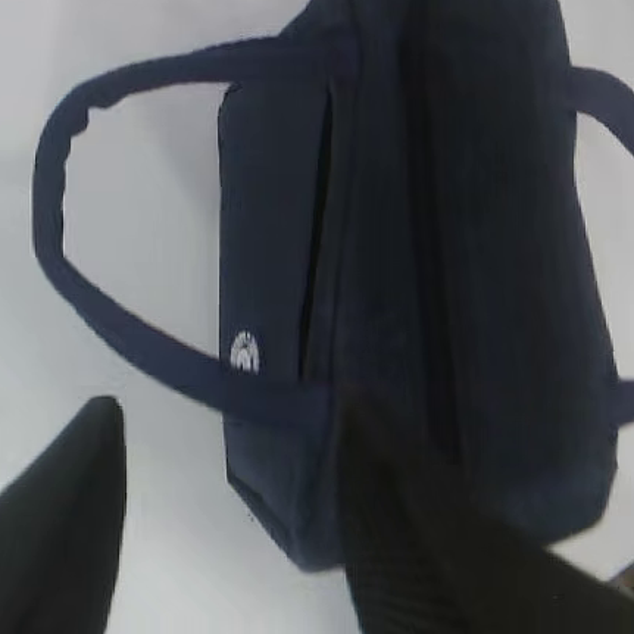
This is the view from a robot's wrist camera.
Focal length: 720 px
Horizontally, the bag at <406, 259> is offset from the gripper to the right.
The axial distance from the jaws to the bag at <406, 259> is five inches.
